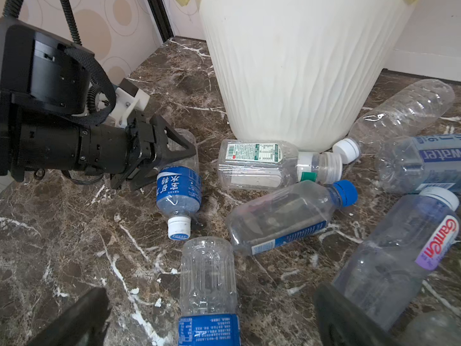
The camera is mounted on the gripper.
how much do i slide the jaws over and up or down so they're lined up on the blue label at (208, 334)
Give it in cm. Roughly is fine. Answer in a sentence.
Before approaching the blue label at (208, 334), the arm must first move 0 cm left and 12 cm down.
Measure how far the Pocari Sweat bottle at (178, 181) is from the gripper's fingertips. Give it in cm. Roughly is fine. Answer in a sentence.
The distance from the fingertips to the Pocari Sweat bottle at (178, 181) is 20 cm.
Tell me the gap between the fingertips and the white cap at (444, 195). Give it in cm. Roughly is fine. Reply in plain English.
Distance from the fingertips to the white cap at (444, 195): 29 cm.
Tool tip moves 10 cm along its heading. Still short of the blue label at (208, 334) afterwards?
no
